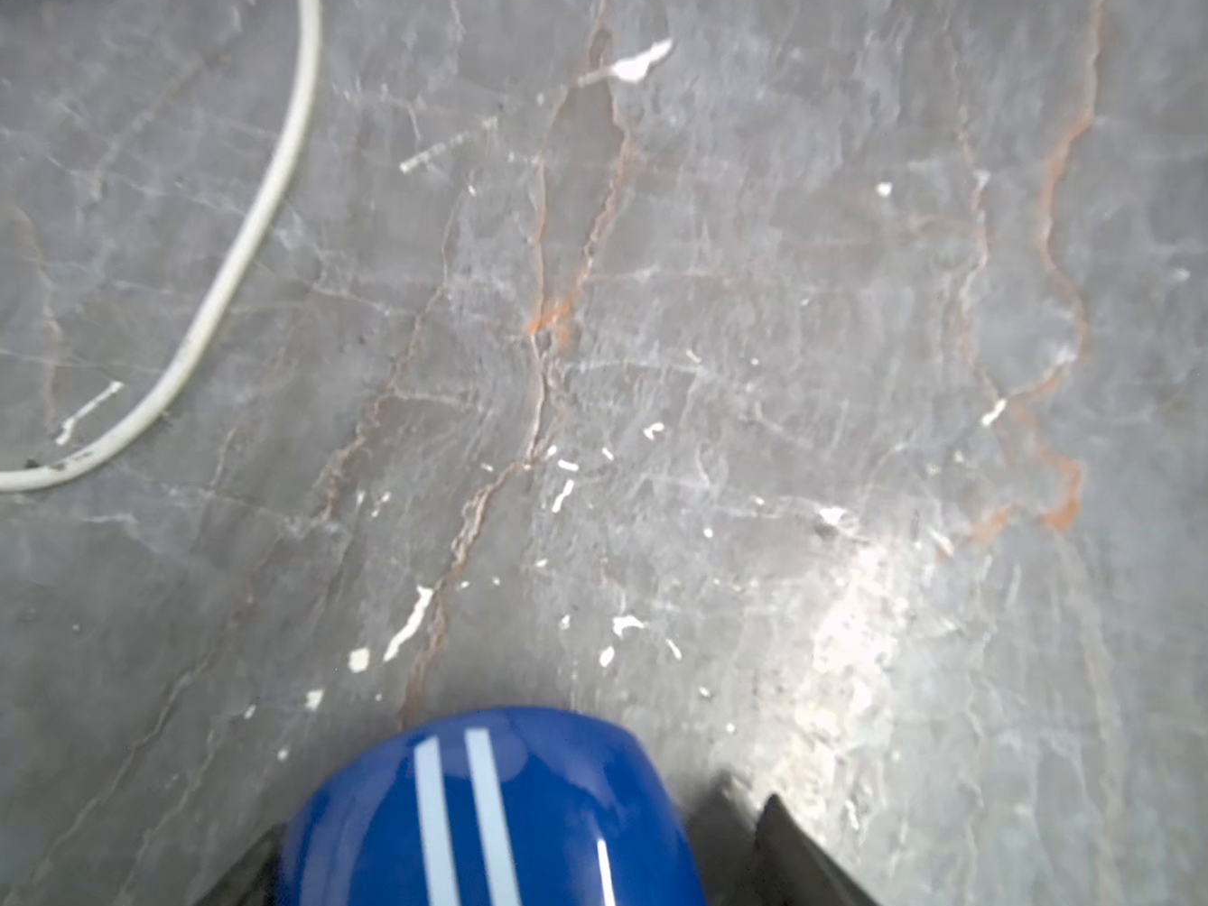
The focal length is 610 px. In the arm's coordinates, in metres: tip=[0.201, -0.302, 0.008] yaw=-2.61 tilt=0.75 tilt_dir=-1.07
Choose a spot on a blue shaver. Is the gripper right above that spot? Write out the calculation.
Blue shaver: at (493, 897)
Going straight down, the gripper lands at: (530, 849)
Offset right in the image ≈ -0.005 m
Offset up in the image ≈ 0.001 m
Image right, in the arm's axes = (cos(yaw), sin(yaw)) = (cos(-2.61), sin(-2.61)) = (-0.862, -0.507)
Image up, in the arm's axes = (-sin(yaw), cos(yaw)) = (0.507, -0.862)
Move = offset right × image right + offset up × image up = -0.005 × (-0.862, -0.507) + 0.001 × (0.507, -0.862) = (0.005, 0.002) m
Target = tip + move = (0.201, -0.302) + (0.005, 0.002) = (0.206, -0.300) m
Distance to move = √(0.005² + 0.002²) = 0.005 m
Lined up (within 0.02 m)? 0.005 < 0.02, so yes
